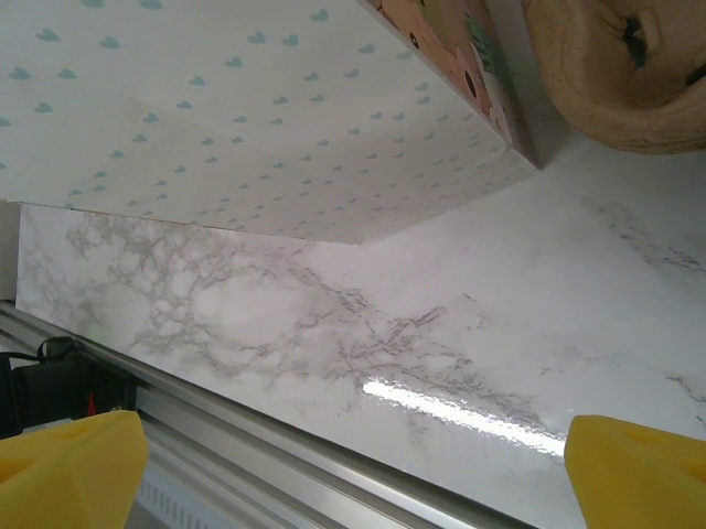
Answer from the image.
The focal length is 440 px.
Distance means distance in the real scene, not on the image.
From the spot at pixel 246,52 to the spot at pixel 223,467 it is 34.1 cm.
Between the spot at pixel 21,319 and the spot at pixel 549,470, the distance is 70.1 cm.
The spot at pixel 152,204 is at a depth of 14.3 cm.
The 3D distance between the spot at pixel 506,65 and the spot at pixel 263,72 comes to 16.9 cm.
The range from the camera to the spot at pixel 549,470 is 20.5 cm.
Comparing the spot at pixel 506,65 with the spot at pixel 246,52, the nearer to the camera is the spot at pixel 246,52.
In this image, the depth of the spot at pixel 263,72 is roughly 9.5 cm.
